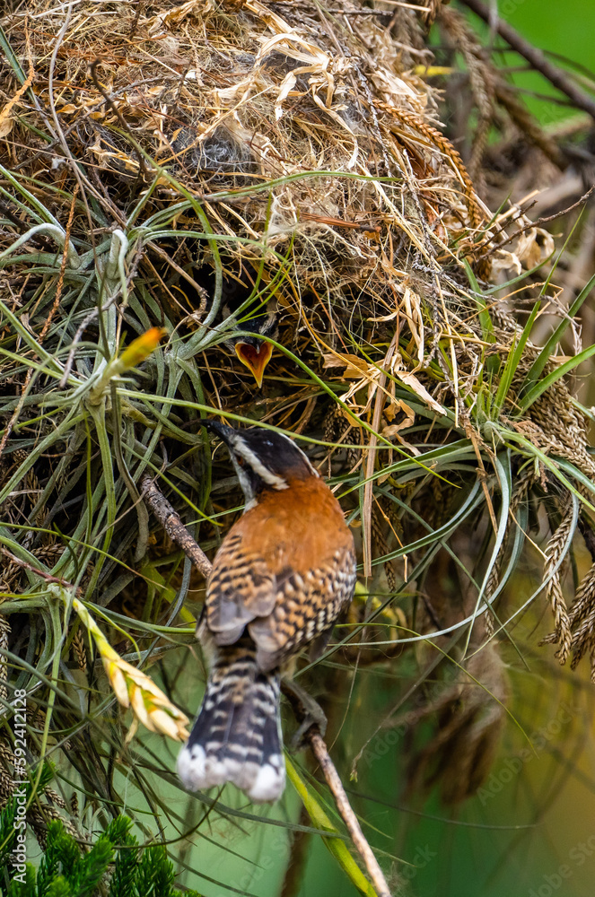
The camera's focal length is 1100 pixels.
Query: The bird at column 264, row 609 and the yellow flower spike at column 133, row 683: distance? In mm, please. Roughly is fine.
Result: 103
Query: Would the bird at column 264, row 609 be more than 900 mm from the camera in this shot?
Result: no
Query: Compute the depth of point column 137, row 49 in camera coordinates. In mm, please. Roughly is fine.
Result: 598
